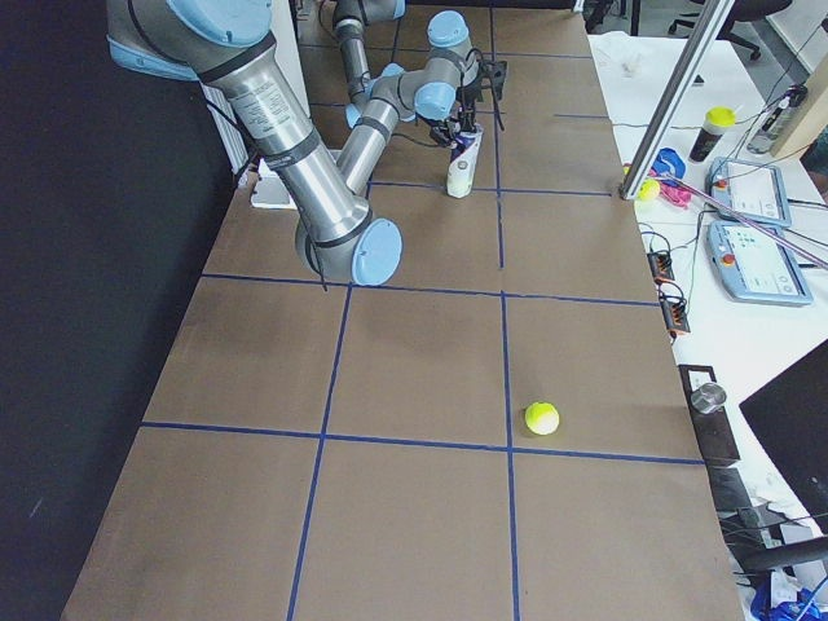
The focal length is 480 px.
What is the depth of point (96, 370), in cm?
101.2
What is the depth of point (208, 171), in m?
1.470
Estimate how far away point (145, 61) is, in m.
0.638
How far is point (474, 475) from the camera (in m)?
0.977
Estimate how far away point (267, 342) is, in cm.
115.7
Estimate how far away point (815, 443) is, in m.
0.841
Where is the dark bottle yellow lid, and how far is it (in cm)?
(718, 119), 156.4 cm
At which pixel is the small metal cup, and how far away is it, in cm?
(709, 397), 108.5 cm
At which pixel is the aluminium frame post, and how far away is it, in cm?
(703, 43), 104.8 cm
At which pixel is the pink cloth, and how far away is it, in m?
(679, 196), 1.574 m
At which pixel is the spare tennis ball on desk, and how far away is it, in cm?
(650, 190), 155.1 cm
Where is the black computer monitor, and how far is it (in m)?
(792, 409), 0.874 m
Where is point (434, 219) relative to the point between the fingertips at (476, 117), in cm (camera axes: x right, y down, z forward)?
-10.4, 23.6, 15.9
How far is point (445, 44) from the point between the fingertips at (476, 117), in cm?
31.5
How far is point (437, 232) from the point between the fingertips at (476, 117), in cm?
32.1
